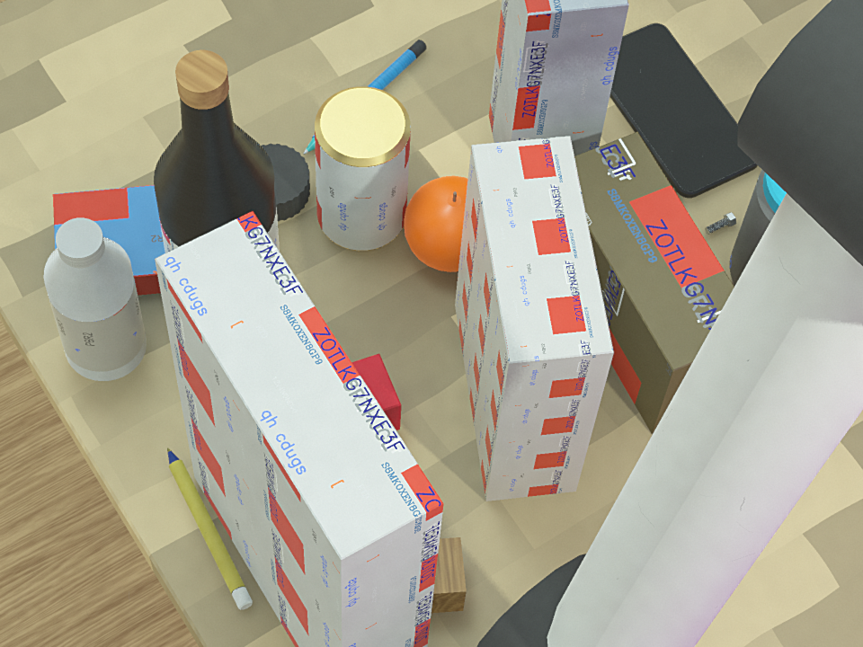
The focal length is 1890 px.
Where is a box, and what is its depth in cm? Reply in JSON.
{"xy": [648, 271], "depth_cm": 127.0}
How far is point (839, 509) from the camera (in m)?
1.303
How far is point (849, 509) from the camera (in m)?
1.304
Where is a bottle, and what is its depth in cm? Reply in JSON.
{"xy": [94, 302], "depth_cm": 123.3}
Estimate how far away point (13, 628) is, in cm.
186.4
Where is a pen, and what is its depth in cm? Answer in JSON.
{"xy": [209, 532], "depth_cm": 126.7}
